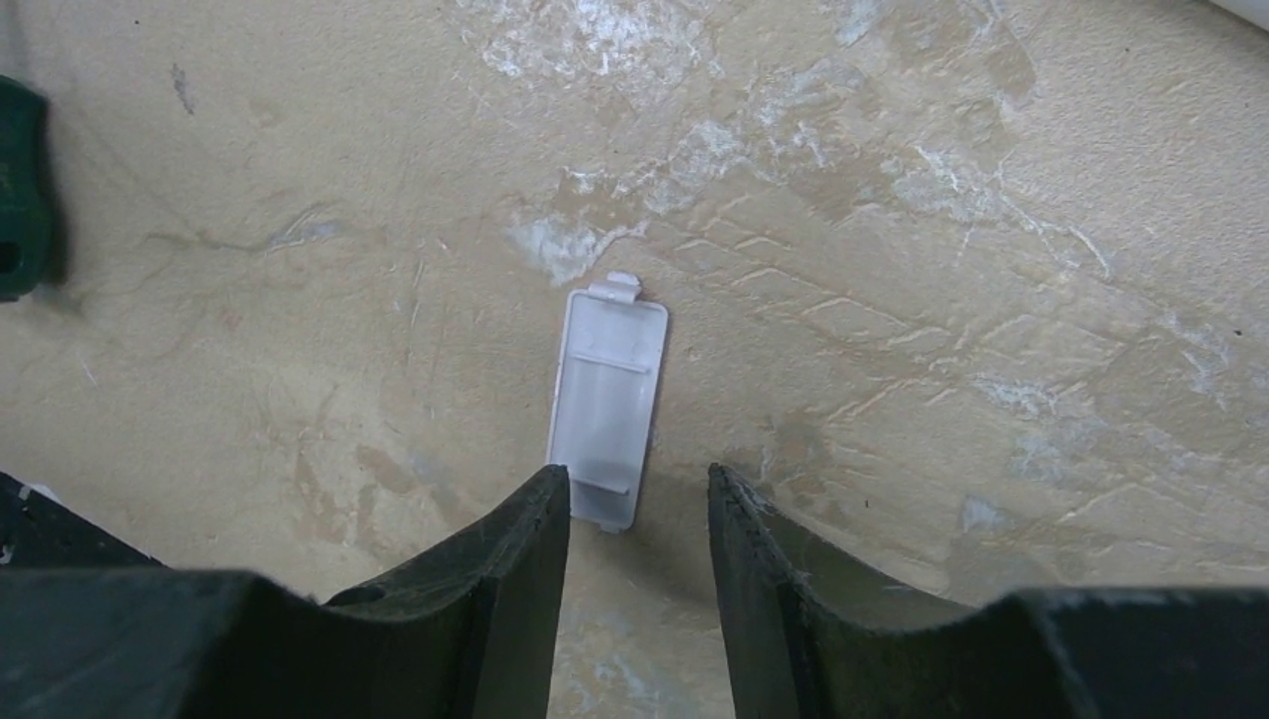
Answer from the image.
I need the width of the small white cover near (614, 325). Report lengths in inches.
~0.9 in
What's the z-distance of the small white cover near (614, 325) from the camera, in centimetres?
~14.9 cm
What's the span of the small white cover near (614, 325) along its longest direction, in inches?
~2.4 in
